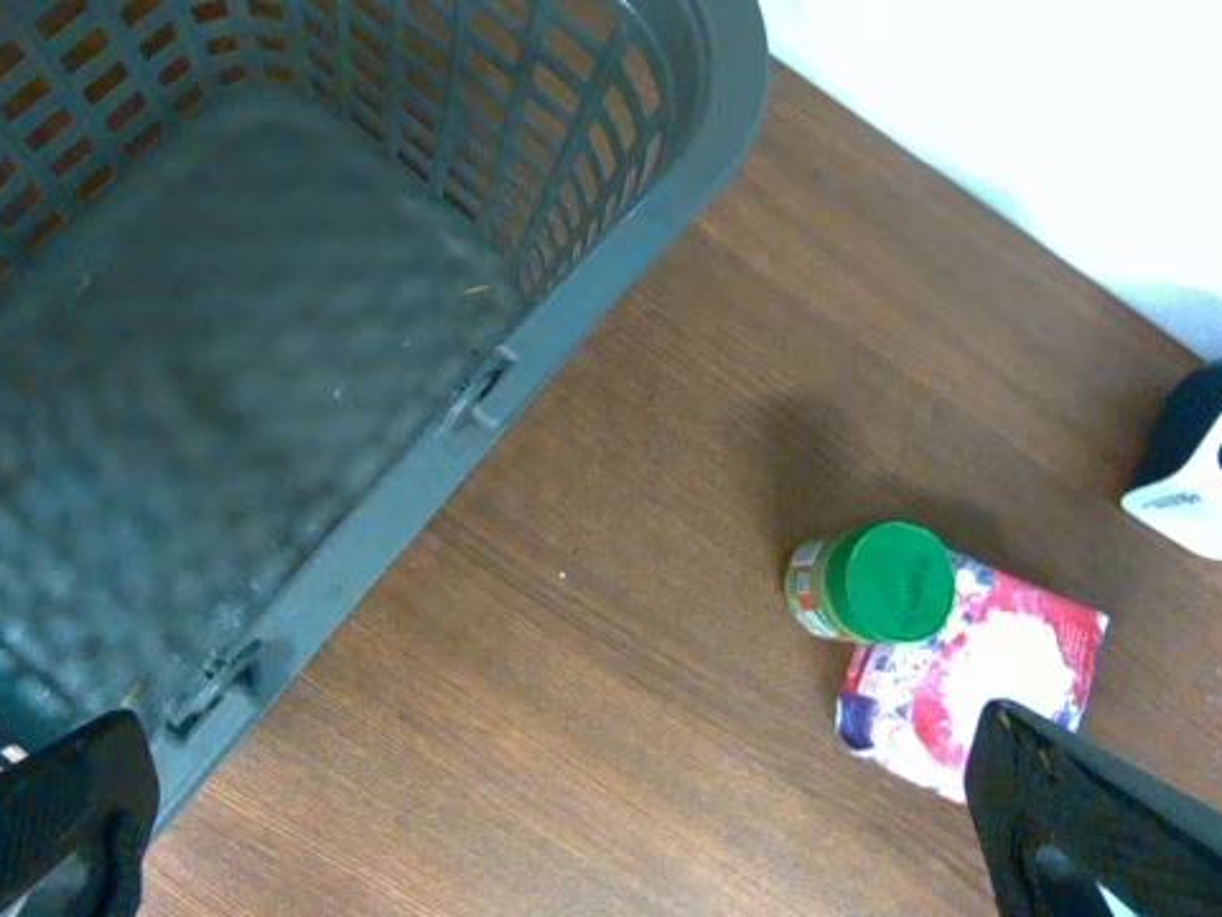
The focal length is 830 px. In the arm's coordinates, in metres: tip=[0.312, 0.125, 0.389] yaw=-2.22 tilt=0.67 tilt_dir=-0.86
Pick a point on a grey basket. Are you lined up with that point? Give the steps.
Grey basket: pixel (210, 332)
Spot straight below the gripper: (452, 649)
Offset right in the picture ≈ -0.146 m
Offset up in the picture ≈ 0.176 m
Picture right, in the arm's axes = (cos(yaw), sin(yaw)) = (cos(-2.22), sin(-2.22)) = (-0.605, -0.797)
Picture up, in the arm's axes = (-sin(yaw), cos(yaw)) = (0.797, -0.605)
Move = offset right × picture right + offset up × picture up = -0.146 × (-0.605, -0.797) + 0.176 × (0.797, -0.605) = (0.229, 0.010) m
Goal = tip + move = (0.312, 0.125) + (0.229, 0.010) = (0.541, 0.135) m
Distance to move = √(0.229² + 0.010²) = 0.229 m
Lined up (within 0.02 m)? 0.229 ≥ 0.02, so no
